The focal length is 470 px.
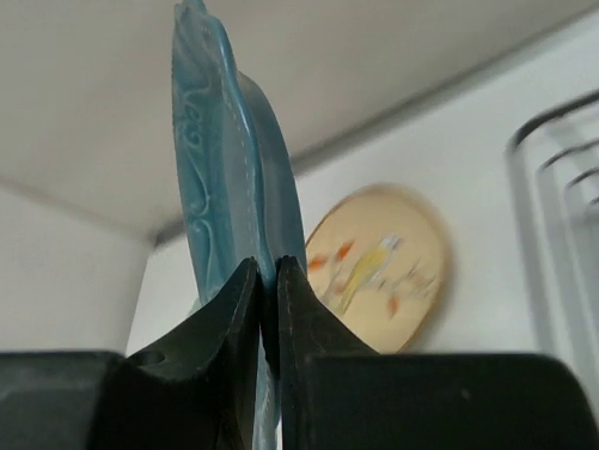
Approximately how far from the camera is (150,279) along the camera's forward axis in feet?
2.972

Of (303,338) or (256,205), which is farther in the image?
(256,205)

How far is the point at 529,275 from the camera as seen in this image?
1.298 feet

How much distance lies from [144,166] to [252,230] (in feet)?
2.118

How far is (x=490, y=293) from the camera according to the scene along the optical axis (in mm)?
413

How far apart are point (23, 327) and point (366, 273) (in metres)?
0.621

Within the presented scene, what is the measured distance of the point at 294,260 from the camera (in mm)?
140

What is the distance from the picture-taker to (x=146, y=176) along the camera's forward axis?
754mm

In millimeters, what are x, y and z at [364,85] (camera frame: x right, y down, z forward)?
(78, -169, 568)

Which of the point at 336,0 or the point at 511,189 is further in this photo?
the point at 336,0

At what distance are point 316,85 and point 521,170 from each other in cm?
25.9

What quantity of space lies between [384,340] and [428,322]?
1.84 inches

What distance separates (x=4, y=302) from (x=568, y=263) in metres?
0.822

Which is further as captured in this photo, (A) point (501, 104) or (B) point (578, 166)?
(A) point (501, 104)

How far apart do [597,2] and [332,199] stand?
348 millimetres

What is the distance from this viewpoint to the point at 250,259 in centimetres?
14.0

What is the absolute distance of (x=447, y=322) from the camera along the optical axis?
0.431 metres

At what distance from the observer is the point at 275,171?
146 mm

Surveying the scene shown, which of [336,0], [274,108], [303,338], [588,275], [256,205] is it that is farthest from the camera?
[274,108]

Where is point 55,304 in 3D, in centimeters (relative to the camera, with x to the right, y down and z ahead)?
(-43.9, 14.3, 83.9)

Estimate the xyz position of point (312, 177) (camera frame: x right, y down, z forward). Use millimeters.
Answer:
(18, -67, 670)

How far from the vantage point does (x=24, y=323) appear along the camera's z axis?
79.4 centimetres

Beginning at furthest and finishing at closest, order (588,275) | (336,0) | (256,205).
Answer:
(336,0) → (588,275) → (256,205)
